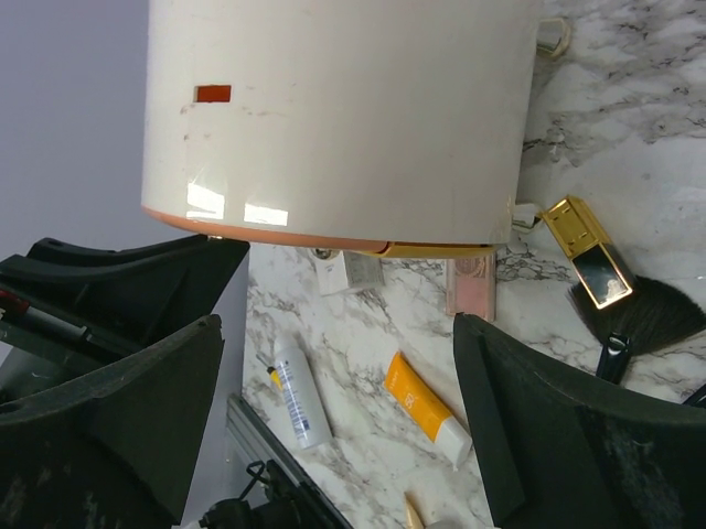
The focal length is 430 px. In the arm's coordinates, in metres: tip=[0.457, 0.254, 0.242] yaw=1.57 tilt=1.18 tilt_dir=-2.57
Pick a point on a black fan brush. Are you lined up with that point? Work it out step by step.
Black fan brush: pixel (658, 316)
Going straight down, the gripper lands at: (599, 299)
Offset right in the image ≈ 0.025 m
Offset up in the image ≈ -0.011 m
Image right, in the arm's axes = (cos(yaw), sin(yaw)) = (cos(1.57), sin(1.57)) = (0.001, 1.000)
Image up, in the arm's axes = (-sin(yaw), cos(yaw)) = (-1.000, 0.001)
Move = offset right × image right + offset up × image up = 0.025 × (0.001, 1.000) + (-0.011) × (-1.000, 0.001) = (0.011, 0.025) m
Goal = tip + move = (0.457, 0.254) + (0.011, 0.025) = (0.468, 0.279) m
Length of the move = √(0.011² + 0.025²) = 0.027 m
Lined up (within 0.02 m)? 0.027 ≥ 0.02, so no
